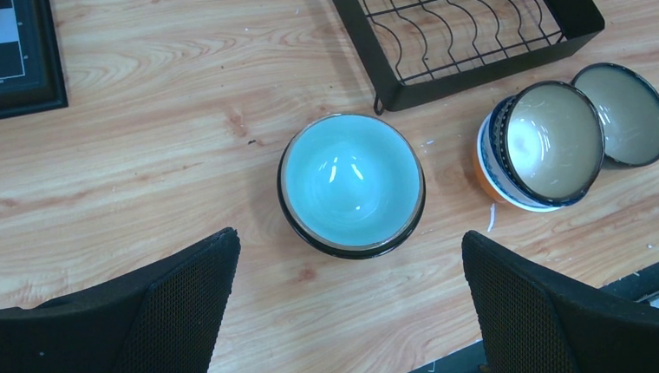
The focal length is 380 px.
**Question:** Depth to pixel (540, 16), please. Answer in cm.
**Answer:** That's 47.6 centimetres.

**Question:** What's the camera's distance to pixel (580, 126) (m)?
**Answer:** 0.348 metres or so.

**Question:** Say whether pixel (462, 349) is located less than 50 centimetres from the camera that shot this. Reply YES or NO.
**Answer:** YES

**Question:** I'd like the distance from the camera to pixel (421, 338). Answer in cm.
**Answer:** The camera is 35.4 centimetres from pixel (421, 338).

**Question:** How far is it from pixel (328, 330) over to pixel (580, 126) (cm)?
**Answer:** approx 31.1 centimetres

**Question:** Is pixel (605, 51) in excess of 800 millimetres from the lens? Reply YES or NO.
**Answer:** NO

